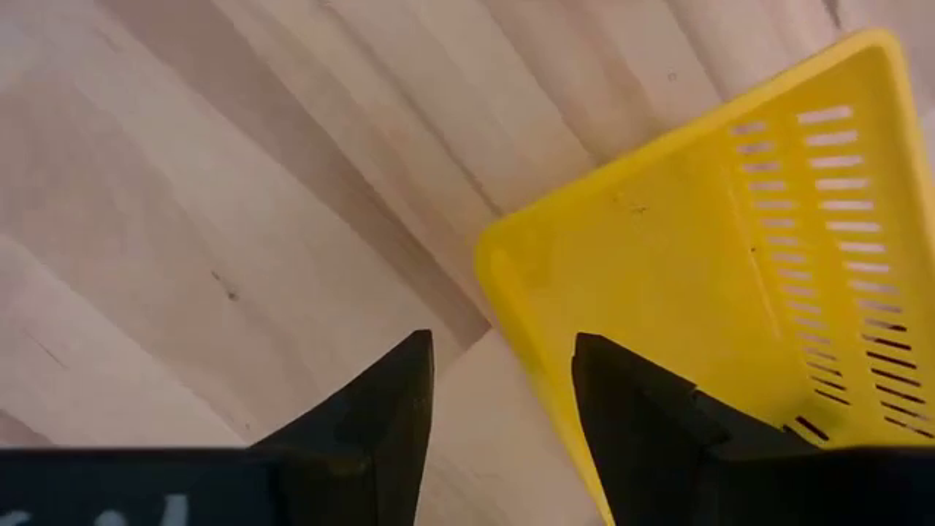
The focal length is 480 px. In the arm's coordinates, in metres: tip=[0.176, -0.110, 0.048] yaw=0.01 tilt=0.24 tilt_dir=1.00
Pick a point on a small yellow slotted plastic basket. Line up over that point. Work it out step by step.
Small yellow slotted plastic basket: at (732, 253)
Going straight down, the gripper lands at: (470, 286)
Offset right in the picture ≈ 0.106 m
Offset up in the picture ≈ 0.010 m
Picture right, in the arm's axes = (cos(yaw), sin(yaw)) = (cos(0.01), sin(0.01)) = (1.000, 0.010)
Picture up, in the arm's axes = (-sin(yaw), cos(yaw)) = (-0.010, 1.000)
Move = offset right · picture right + offset up · picture up = 0.106 · (1.000, 0.010) + 0.010 · (-0.010, 1.000) = (0.106, 0.011) m
Target = tip + move = (0.176, -0.110) + (0.106, 0.011) = (0.282, -0.099) m
Length of the move = √(0.106² + 0.011²) = 0.107 m
Lined up already (within 0.02 m)? 0.107 ≥ 0.02, so no
